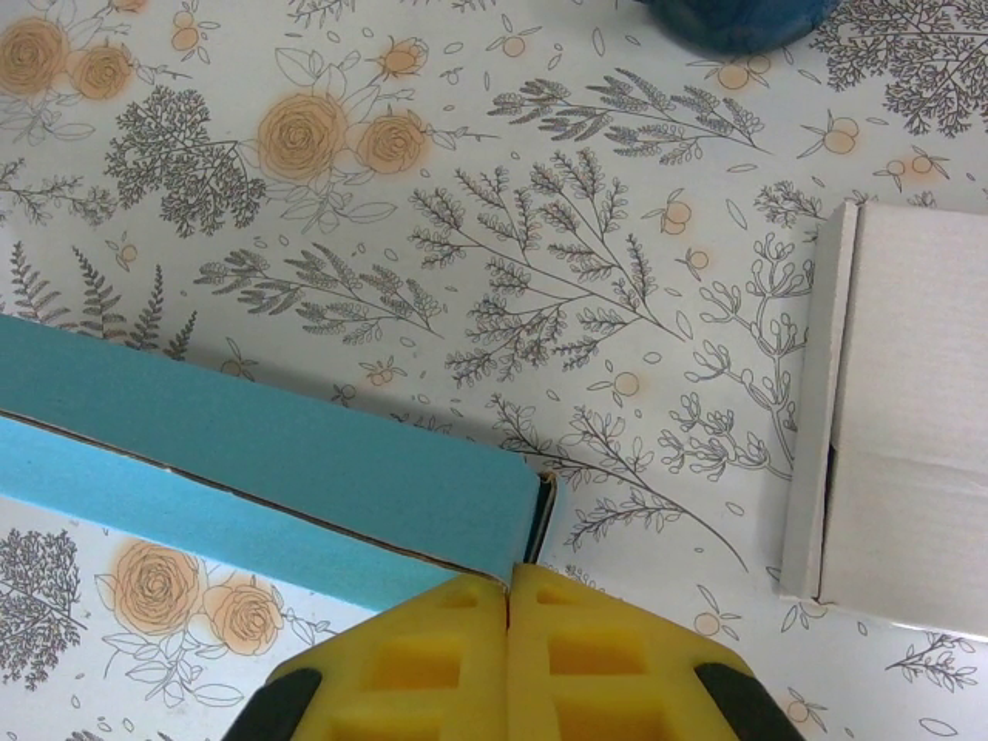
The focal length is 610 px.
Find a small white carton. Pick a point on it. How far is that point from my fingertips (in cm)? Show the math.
Where the fingertips would meet: pixel (506, 599), depth ~ 9.3 cm
Small white carton: pixel (911, 419), depth ~ 18.3 cm
Ahead = object depth - fingertip depth = 18.3 - 9.3 = 9.0 cm
Right of the fingertips ~ 12.6 cm
Down from the fingertips ~ -2.0 cm
Straight-line distance = sqrt(ahead**2 + right**2 + down**2) = sqrt(9.0**2 + 12.6**2 + (-2.0)**2) = 15.6 cm
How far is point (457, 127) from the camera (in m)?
0.25
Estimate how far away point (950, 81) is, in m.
0.23
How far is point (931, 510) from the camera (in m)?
0.18
